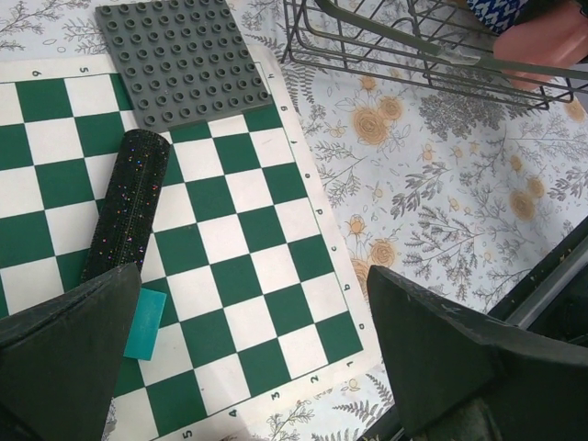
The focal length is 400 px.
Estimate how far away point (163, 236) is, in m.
0.322
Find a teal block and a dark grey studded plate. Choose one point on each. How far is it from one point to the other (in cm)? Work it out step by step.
Teal block: at (145, 323), depth ≈ 28.7 cm
Dark grey studded plate: at (181, 60), depth ≈ 35.9 cm
Difference across the image ≈ 22.3 cm
Depth difference = 35.9 − 28.7 = 7.2 cm
Straight-line distance = √(difference across the image² + depth difference²) = √(22.3² + 7.2²) = 23.4 cm
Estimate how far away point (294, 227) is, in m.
0.364
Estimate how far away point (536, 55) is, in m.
0.439
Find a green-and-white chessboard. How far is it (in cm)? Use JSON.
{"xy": [29, 175], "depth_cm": 30.1}
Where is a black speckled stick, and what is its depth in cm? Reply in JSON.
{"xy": [126, 202], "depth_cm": 28.4}
